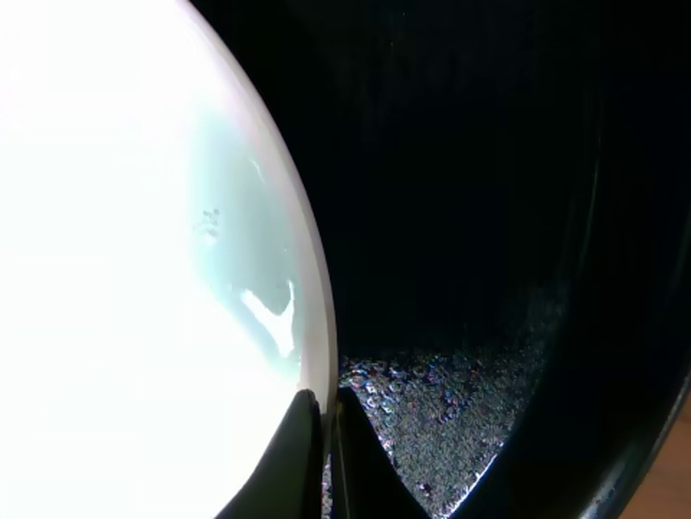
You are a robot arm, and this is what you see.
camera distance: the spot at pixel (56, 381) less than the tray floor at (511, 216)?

No.

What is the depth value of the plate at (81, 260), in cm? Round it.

About 11 cm.

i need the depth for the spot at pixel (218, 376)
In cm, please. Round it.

About 11 cm.

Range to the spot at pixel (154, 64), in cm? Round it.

About 10 cm.

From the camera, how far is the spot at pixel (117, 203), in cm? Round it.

About 11 cm.

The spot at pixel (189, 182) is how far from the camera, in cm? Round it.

About 11 cm.

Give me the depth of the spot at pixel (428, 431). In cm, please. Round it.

About 11 cm.

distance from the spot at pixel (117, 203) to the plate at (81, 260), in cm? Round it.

About 2 cm.

